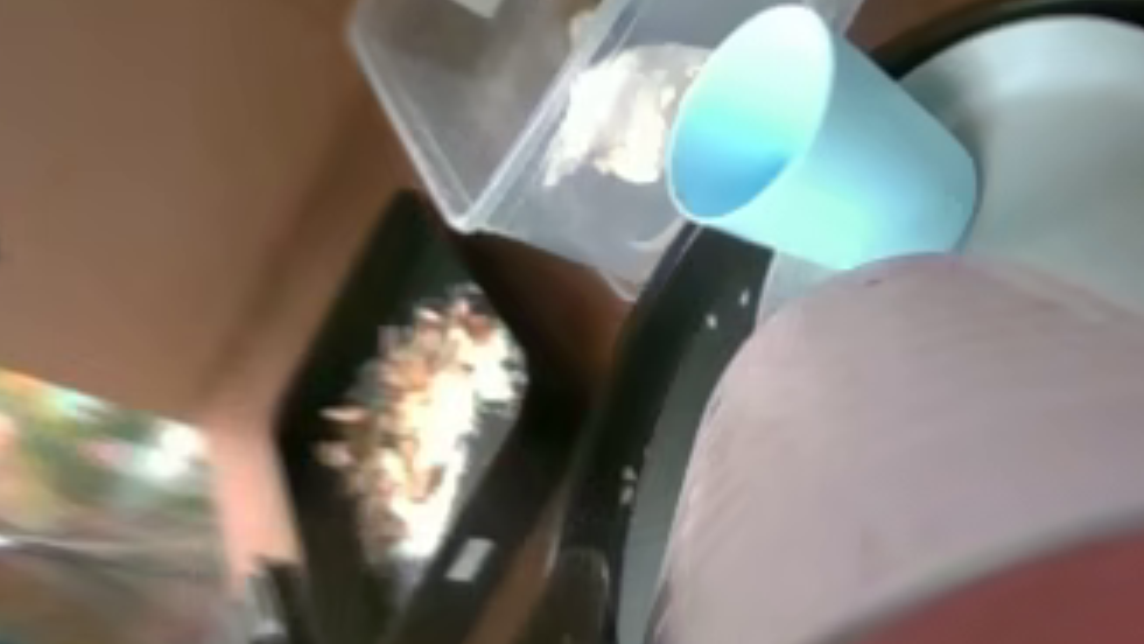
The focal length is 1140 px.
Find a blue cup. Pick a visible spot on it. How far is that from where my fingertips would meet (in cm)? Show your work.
Where the fingertips would meet: pixel (624, 612), depth: about 9.5 cm
Blue cup: pixel (820, 166), depth: about 33.7 cm
Forward = object depth - fingertip depth = 33.7 - 9.5 = 24.2 cm
Right of the fingertips: about 5.8 cm
Down from the fingertips: about -4.3 cm
Straight-line distance = sqrt(forward^2 + right^2 + down^2) = sqrt(24.2^2 + 5.8^2 + (-4.3)^2) = 25.3 cm
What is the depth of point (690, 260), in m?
0.494
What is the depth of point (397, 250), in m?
0.737
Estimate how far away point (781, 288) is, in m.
0.428
